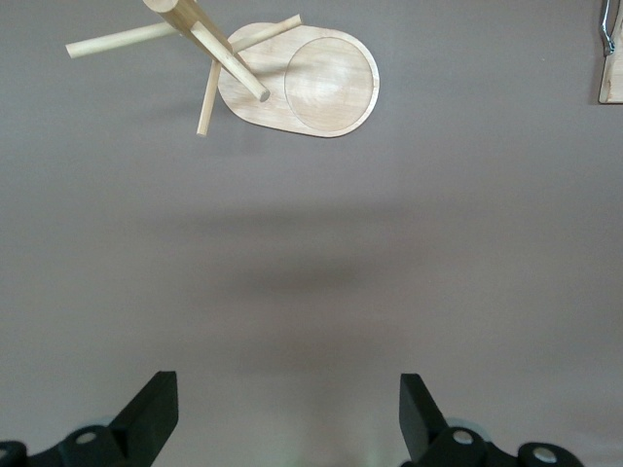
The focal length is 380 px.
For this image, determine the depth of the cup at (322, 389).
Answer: I can't spot any cup.
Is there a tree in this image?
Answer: Yes.
